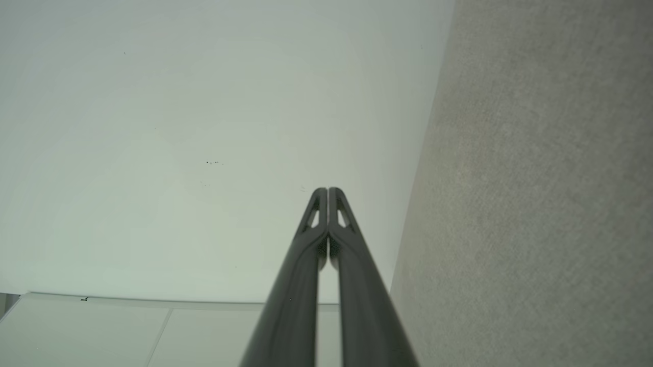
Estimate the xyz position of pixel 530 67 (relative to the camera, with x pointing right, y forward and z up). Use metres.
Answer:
(0.135, 0.158, 0.074)

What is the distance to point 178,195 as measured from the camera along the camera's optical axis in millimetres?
567

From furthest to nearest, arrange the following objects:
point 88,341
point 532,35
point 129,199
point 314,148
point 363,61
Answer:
point 88,341
point 129,199
point 314,148
point 363,61
point 532,35

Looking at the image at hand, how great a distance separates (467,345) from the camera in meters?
0.228

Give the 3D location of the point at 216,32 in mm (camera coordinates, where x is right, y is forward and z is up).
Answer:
(-185, 416, 252)

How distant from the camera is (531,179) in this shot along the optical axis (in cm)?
15.9

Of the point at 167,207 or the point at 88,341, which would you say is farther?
the point at 88,341

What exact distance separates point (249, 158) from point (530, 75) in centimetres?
47.0

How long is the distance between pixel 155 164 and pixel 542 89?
63.3 cm

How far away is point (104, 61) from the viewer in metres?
0.443

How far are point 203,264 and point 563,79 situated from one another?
0.775m

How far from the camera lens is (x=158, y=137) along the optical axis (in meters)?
0.506

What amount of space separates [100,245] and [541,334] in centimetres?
89.3

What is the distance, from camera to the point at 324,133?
49.2 centimetres

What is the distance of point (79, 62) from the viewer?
44.5 cm

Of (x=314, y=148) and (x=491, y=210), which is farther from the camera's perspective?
(x=314, y=148)

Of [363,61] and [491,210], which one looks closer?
[491,210]

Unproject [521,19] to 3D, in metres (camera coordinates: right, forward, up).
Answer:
(0.135, 0.164, 0.111)

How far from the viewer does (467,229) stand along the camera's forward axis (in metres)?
0.229

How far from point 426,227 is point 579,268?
0.194m

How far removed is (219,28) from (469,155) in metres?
0.433

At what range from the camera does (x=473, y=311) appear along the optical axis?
219 millimetres

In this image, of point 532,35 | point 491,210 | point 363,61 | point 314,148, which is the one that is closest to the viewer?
point 532,35
